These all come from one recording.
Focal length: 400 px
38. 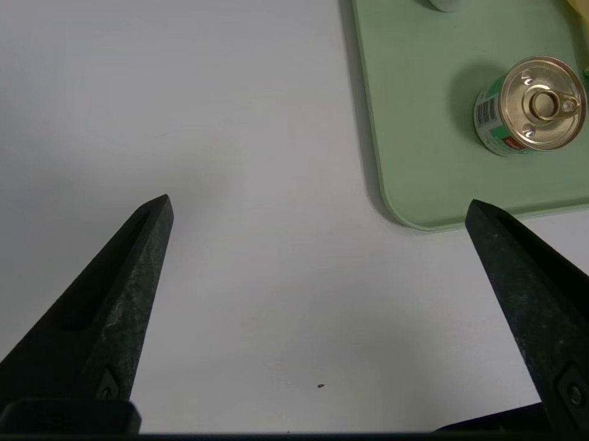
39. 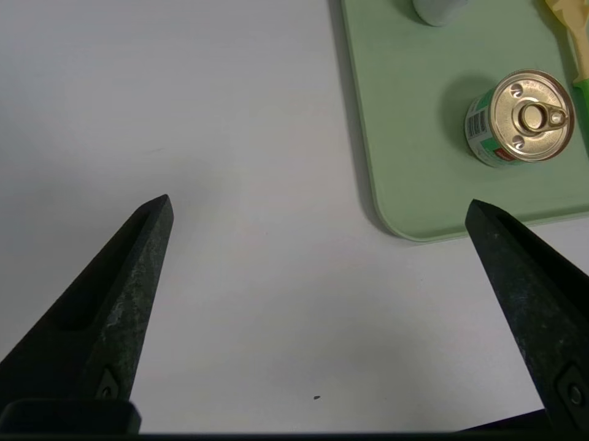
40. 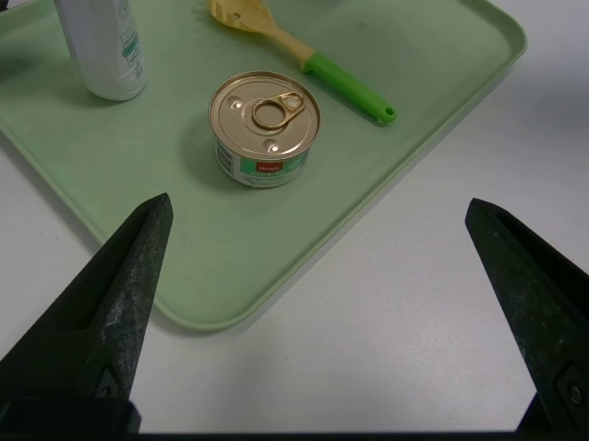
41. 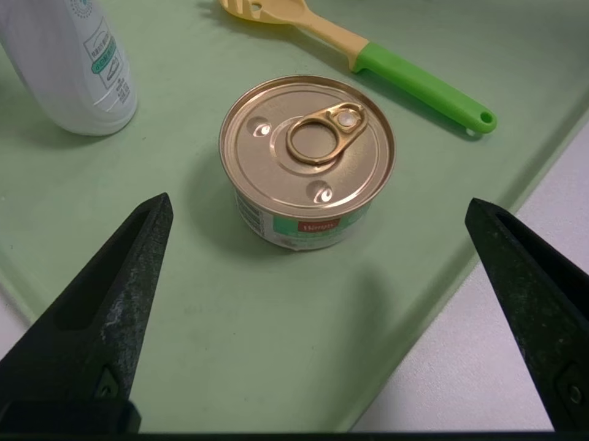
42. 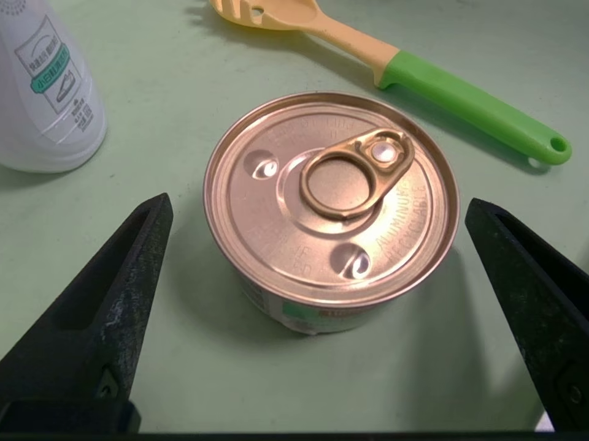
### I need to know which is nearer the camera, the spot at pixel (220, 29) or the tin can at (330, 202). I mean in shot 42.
tin can at (330, 202)

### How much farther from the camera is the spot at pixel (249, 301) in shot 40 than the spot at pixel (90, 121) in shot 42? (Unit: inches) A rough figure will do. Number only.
3

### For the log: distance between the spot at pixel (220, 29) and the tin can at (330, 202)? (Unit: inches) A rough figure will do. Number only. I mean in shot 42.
5

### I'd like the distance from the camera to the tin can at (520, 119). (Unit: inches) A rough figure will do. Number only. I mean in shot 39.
11

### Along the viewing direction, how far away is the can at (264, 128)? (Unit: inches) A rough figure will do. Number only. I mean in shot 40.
9

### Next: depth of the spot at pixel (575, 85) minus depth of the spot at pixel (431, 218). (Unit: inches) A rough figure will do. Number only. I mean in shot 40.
3

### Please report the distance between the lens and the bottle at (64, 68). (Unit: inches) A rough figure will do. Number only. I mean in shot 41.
6

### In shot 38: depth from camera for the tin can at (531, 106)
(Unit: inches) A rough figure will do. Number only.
11

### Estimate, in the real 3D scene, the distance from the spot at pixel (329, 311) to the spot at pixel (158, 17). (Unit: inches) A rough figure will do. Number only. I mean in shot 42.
7

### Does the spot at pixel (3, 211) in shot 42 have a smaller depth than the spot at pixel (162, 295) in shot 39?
Yes.

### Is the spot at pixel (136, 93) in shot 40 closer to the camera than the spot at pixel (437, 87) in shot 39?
Yes.

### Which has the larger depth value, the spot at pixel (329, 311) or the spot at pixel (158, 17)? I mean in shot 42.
spot at pixel (158, 17)

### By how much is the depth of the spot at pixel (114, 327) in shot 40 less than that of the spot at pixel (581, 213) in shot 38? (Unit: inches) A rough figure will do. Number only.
9

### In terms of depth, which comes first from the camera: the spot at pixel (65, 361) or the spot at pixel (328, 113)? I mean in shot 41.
spot at pixel (65, 361)

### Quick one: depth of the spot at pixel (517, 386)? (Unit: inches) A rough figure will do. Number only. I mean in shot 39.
12

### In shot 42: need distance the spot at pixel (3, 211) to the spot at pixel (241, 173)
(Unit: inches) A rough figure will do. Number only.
4

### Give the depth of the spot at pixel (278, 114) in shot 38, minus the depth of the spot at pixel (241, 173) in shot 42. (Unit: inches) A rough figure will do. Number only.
7

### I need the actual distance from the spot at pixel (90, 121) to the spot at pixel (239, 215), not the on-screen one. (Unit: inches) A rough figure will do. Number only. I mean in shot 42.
3

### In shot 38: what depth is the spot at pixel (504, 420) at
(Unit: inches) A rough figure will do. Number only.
12

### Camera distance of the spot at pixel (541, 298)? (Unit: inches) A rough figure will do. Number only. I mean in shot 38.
3

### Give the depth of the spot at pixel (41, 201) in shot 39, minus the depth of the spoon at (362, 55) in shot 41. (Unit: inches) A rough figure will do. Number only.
2

